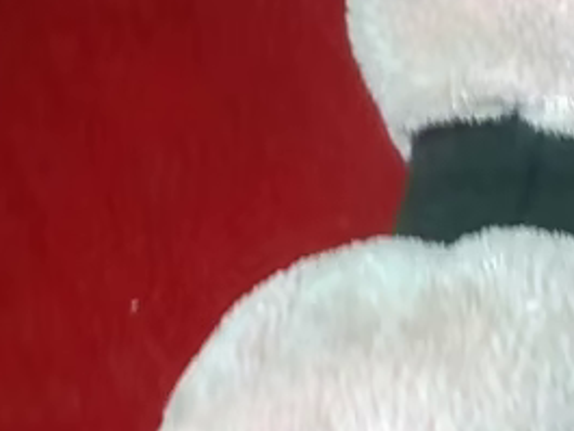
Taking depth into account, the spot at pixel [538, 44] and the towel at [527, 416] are 3 inches apart.
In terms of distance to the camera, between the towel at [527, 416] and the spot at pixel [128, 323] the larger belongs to the spot at pixel [128, 323].
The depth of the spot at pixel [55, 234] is 13 inches.
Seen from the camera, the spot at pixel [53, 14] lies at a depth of 14 inches.
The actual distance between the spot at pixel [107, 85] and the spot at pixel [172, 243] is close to 2 inches.
